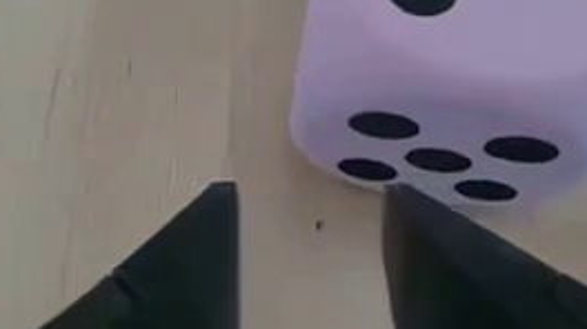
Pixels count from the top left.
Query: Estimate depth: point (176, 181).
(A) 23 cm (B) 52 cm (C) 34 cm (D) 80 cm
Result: (A) 23 cm
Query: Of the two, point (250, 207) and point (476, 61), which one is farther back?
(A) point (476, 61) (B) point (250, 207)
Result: (B) point (250, 207)
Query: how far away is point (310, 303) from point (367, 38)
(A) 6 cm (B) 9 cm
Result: (B) 9 cm
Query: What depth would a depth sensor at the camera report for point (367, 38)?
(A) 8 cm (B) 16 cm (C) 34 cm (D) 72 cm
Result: (B) 16 cm
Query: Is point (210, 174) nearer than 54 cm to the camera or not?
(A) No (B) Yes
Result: (B) Yes
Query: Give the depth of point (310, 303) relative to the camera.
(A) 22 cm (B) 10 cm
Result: (A) 22 cm
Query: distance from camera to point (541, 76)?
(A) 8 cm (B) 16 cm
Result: (B) 16 cm
